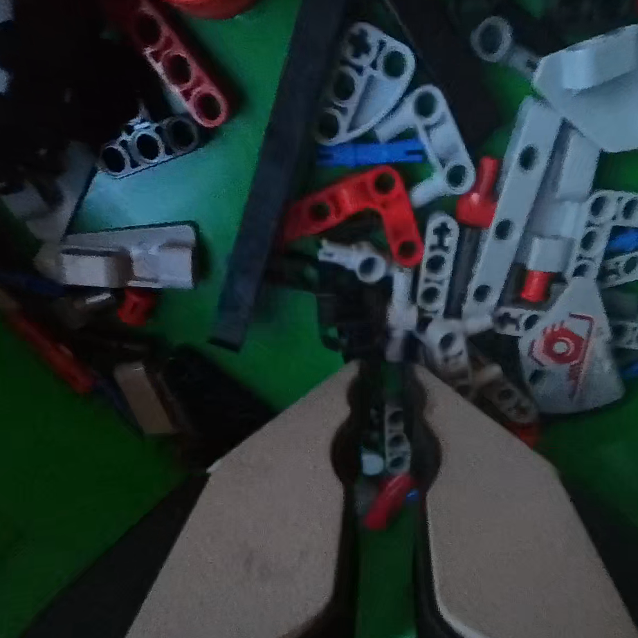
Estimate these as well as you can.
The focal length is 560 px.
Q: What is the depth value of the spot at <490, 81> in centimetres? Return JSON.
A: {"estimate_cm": 13.0}
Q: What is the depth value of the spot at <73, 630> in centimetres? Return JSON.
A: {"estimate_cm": 6.8}
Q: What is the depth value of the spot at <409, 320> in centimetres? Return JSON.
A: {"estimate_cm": 14.1}
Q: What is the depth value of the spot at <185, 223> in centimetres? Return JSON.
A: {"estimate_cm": 14.2}
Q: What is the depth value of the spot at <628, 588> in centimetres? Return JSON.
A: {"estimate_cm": 6.4}
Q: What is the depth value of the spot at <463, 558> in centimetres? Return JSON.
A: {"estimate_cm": 7.2}
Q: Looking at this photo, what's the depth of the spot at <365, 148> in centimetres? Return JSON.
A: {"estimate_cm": 13.0}
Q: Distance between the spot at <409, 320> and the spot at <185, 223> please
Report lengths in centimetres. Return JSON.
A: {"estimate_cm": 5.8}
